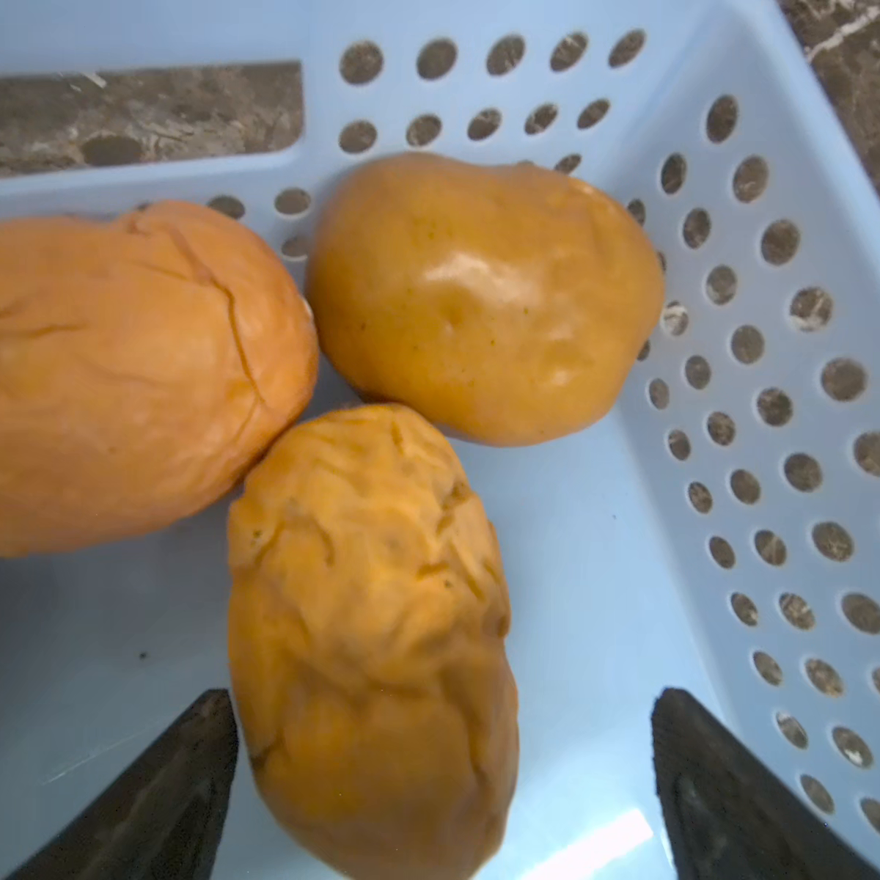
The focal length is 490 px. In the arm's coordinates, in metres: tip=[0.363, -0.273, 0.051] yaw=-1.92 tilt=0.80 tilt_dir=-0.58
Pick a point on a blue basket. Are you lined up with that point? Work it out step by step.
Blue basket: pixel (814, 456)
Going straight down, the gripper lands at: (445, 717)
Error right in the picture ≈ 0.073 m
Error up in the picture ≈ 0.046 m
Picture right, in the arm's axes = (cos(yaw), sin(yaw)) = (cos(-1.92), sin(-1.92)) = (-0.342, -0.940)
Picture up, in the arm's axes = (-sin(yaw), cos(yaw)) = (0.940, -0.342)
Move = error right × picture right + error up × picture up = 0.073 × (-0.342, -0.940) + 0.046 × (0.940, -0.342) = (0.018, -0.084) m
Goal = tip + move = (0.363, -0.273) + (0.018, -0.084) = (0.381, -0.357) m
Distance to move = √(0.018² + (-0.084)²) = 0.086 m
Lined up (within 0.02 m)? 0.086 ≥ 0.02, so no
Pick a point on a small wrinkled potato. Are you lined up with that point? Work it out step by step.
Small wrinkled potato: pixel (370, 610)
Going straight down, the gripper lands at: (445, 717)
Error right in the picture ≈ -0.017 m
Error up in the picture ≈ 0.018 m
Picture right, in the arm's axes = (cos(yaw), sin(yaw)) = (cos(-1.92), sin(-1.92)) = (-0.342, -0.940)
Picture up, in the arm's axes = (-sin(yaw), cos(yaw)) = (0.940, -0.342)
Move = error right × picture right + error up × picture up = -0.017 × (-0.342, -0.940) + 0.018 × (0.940, -0.342) = (0.023, 0.010) m
Goal = tip + move = (0.363, -0.273) + (0.023, 0.010) = (0.386, -0.263) m
Distance to move = √(0.023² + 0.010²) = 0.025 m
Lined up (within 0.02 m)? 0.025 ≥ 0.02, so no
